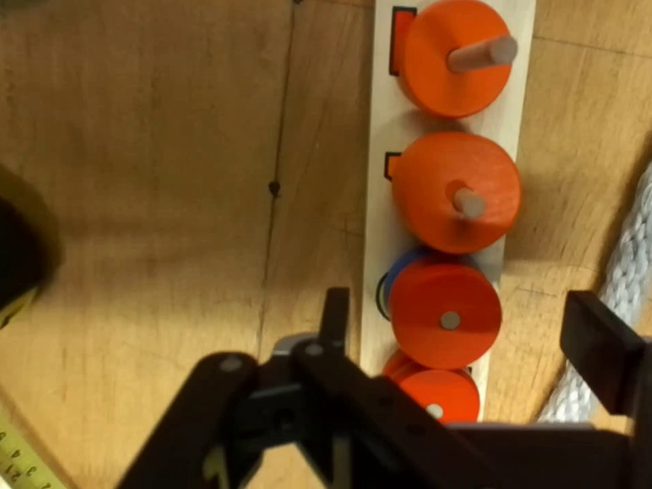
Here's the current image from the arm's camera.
camera-nearest of the orange disc near x=440, y=295 and the board near x=379, y=238 - the orange disc
the table near x=155, y=136 camera distance - 0.18 m
depth at the blue disc near x=397, y=269 - 0.18 m
distance camera to the spot at pixel x=259, y=314 - 0.21 m
the orange disc near x=440, y=295 to the table near x=155, y=136 straight line - 0.11 m
Euclidean the blue disc near x=397, y=269–the spot at pixel x=3, y=62 - 0.15 m
